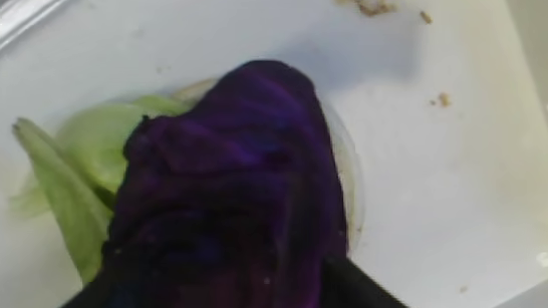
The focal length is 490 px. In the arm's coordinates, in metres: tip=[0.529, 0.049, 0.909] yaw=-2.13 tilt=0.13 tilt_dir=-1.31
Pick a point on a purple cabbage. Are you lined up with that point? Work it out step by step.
Purple cabbage: pixel (230, 294)
Spot straight below the gripper: (232, 292)
Offset right in the image: about -0.001 m
Offset up in the image: about 0.001 m
Image right, in the arm's axes = (cos(yaw), sin(yaw)) = (cos(-2.13), sin(-2.13)) = (-0.531, -0.848)
Image up, in the arm's axes = (-sin(yaw), cos(yaw)) = (0.848, -0.531)
Move = offset right * image right + offset up * image up = -0.001 * (-0.531, -0.848) + 0.001 * (0.848, -0.531) = (0.001, 0.000) m
Target = tip + move = (0.529, 0.049) + (0.001, 0.000) = (0.530, 0.049) m
Length of the move = sqrt(0.001^2 + 0.000^2) = 0.001 m
Lined up (within 0.02 m)? 0.001 < 0.02, so yes
